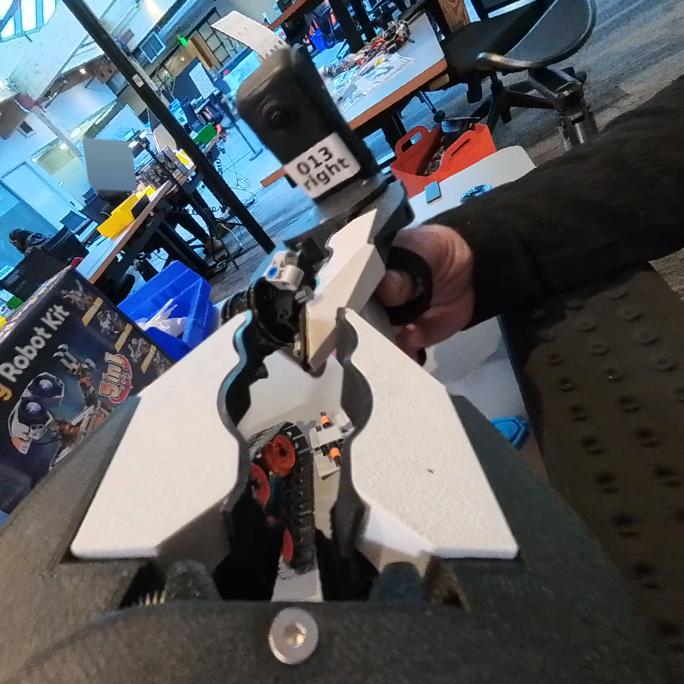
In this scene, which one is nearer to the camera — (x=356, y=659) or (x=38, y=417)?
(x=356, y=659)

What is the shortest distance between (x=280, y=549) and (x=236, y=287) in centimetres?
269.9

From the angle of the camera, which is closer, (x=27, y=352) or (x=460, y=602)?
(x=460, y=602)

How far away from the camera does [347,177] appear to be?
0.260 metres

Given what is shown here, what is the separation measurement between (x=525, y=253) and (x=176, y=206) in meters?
3.183

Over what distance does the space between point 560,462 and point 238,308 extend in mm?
197

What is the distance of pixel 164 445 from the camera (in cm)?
7.6

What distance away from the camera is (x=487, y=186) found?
0.501 meters

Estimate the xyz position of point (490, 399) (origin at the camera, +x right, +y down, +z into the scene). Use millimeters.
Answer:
(106, 42, 309)

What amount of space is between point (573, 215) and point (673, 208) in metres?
0.058

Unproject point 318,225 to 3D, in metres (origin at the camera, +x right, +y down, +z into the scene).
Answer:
(-0.015, -0.067, 0.232)

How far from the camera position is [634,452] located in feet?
0.731

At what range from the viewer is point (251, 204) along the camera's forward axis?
4070 millimetres

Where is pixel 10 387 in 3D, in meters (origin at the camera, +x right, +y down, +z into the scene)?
(-0.311, 0.041, 0.342)

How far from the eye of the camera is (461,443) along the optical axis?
0.274 ft

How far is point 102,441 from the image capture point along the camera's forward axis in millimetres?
76

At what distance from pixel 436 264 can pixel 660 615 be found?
18.8 centimetres

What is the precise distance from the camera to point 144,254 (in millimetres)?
3012

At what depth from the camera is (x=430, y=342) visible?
0.267 m

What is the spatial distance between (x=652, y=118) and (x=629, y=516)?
0.255 meters
